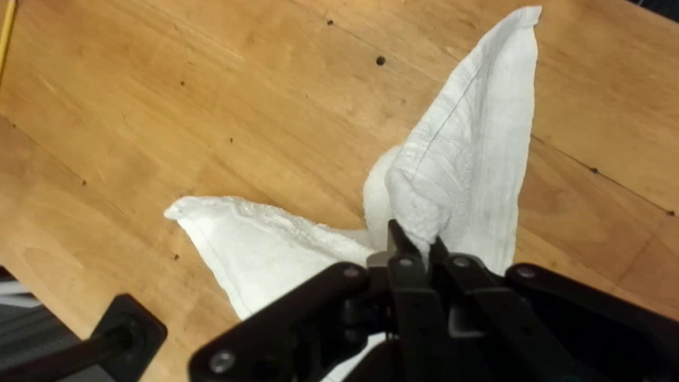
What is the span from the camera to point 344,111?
0.397 m

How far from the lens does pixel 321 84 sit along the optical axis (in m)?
0.403

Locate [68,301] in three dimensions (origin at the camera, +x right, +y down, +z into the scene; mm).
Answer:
(-319, 127, 457)

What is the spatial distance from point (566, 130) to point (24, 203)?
0.610 metres

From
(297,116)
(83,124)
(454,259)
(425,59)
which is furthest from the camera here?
(83,124)

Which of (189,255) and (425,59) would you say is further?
(189,255)

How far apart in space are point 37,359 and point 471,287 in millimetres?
389

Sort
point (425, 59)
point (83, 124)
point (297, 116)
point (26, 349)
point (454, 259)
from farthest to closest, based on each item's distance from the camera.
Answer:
point (26, 349), point (83, 124), point (297, 116), point (425, 59), point (454, 259)

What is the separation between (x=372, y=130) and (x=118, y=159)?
298 mm

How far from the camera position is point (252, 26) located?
0.424 m

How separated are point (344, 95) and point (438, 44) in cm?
10.4

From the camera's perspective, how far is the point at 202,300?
0.420m

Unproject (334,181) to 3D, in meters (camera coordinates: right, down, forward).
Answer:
(-0.006, -0.012, 0.395)

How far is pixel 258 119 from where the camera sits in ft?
1.369

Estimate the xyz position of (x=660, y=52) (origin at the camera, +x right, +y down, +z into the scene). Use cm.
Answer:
(27.7, -12.2, 33.8)

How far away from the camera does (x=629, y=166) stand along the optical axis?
13.33 inches

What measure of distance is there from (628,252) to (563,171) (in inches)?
3.40

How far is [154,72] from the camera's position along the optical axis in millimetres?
449

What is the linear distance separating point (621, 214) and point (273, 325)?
35.6 cm

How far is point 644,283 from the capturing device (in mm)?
332

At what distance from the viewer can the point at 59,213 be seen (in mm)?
467

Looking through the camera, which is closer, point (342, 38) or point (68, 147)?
point (342, 38)

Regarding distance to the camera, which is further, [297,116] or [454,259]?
[297,116]
